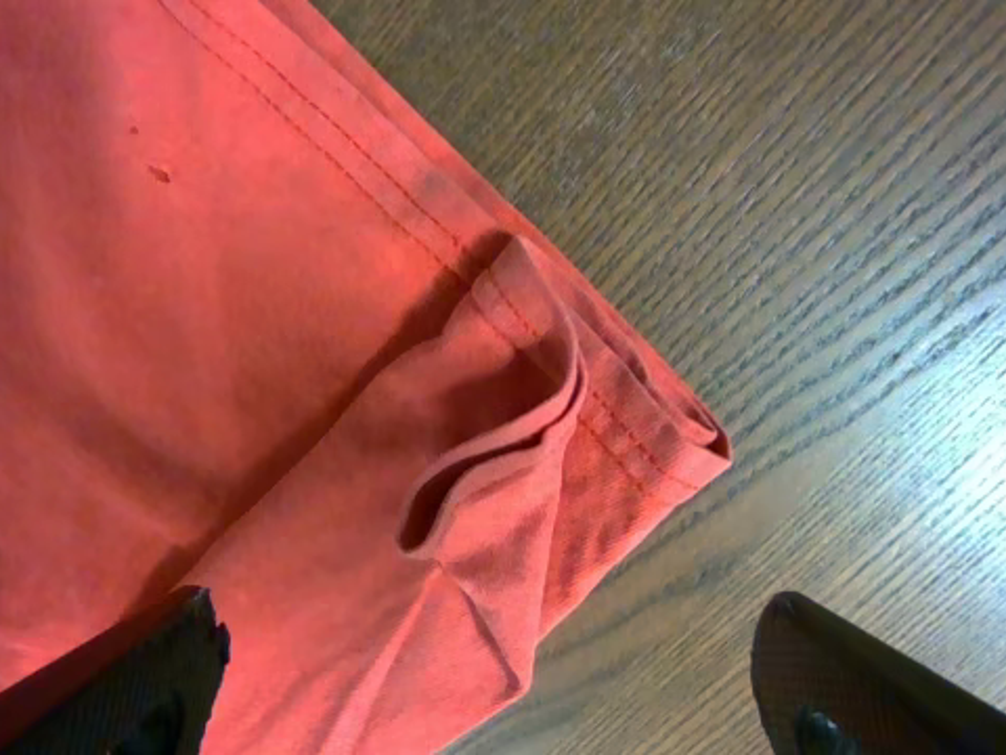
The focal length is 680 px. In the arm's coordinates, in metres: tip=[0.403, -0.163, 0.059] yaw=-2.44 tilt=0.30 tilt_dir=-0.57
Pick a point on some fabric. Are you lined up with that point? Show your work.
Fabric: at (225, 363)
Going straight down, the gripper lands at: (509, 505)
Gap right in the image ≈ -0.070 m
Gap up in the image ≈ 0.027 m
Image right, in the arm's axes = (cos(yaw), sin(yaw)) = (cos(-2.44), sin(-2.44)) = (-0.764, -0.645)
Image up, in the arm's axes = (-sin(yaw), cos(yaw)) = (0.645, -0.764)
Move = gap right * image right + gap up * image up = -0.070 * (-0.764, -0.645) + 0.027 * (0.645, -0.764) = (0.071, 0.025) m
Goal = tip + move = (0.403, -0.163) + (0.071, 0.025) = (0.474, -0.138) m
Length of the move = sqrt(0.071^2 + 0.025^2) = 0.075 m
Lined up (within 0.02 m)? 0.075 >= 0.02, so no
